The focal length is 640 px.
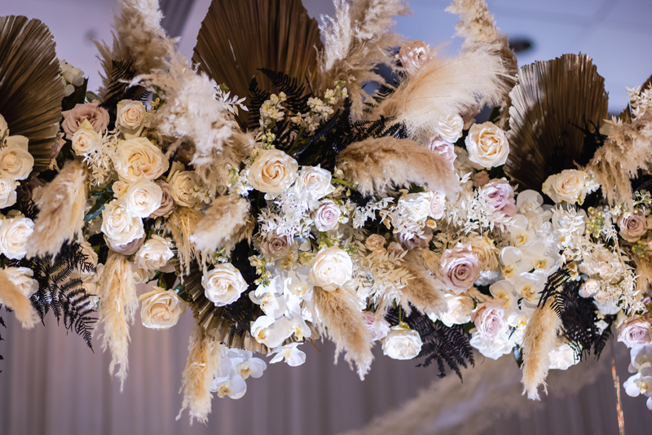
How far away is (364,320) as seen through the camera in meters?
1.25

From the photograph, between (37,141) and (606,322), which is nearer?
(37,141)

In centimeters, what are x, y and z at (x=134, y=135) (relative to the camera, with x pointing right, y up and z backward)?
(-32, 14, -109)

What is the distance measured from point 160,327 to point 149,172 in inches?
10.7

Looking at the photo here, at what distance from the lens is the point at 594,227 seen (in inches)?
47.9

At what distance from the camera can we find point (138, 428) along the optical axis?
356 centimetres

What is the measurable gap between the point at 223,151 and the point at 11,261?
43cm

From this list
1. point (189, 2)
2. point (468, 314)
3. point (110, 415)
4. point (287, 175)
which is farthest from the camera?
point (110, 415)

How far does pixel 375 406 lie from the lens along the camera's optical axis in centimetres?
392

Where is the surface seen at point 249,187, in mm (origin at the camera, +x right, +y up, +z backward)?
(-125, 49, -1053)

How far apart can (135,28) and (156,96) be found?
118 mm

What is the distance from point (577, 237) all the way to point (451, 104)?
378mm

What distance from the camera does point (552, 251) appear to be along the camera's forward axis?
4.02 feet

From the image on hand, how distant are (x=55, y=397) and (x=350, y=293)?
3030 millimetres

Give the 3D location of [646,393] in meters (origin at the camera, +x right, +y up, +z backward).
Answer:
(0.68, -0.38, -1.33)

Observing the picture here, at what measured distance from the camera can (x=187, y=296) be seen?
3.82 ft

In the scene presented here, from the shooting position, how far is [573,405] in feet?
13.7

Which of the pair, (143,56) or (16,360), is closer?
(143,56)

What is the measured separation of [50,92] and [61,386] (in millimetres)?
2955

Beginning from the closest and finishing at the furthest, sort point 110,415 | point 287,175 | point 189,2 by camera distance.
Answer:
point 287,175 < point 189,2 < point 110,415

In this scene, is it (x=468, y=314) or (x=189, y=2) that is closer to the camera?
(x=468, y=314)

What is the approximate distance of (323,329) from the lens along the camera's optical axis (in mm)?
1130

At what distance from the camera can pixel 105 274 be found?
1060 millimetres
